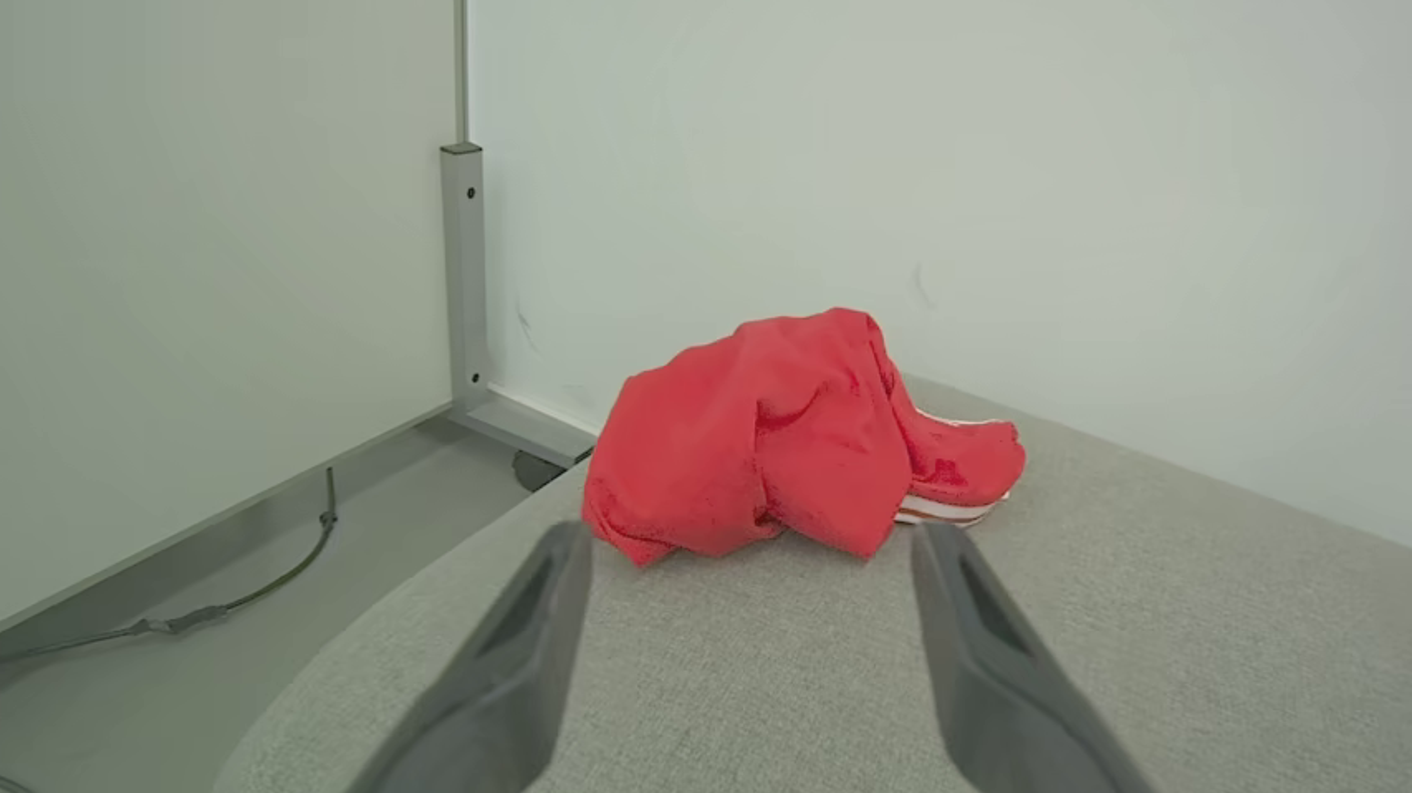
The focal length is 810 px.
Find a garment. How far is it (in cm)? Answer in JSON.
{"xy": [785, 436], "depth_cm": 36.2}
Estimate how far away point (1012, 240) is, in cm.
66.6
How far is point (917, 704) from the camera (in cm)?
30.4
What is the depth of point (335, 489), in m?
0.929
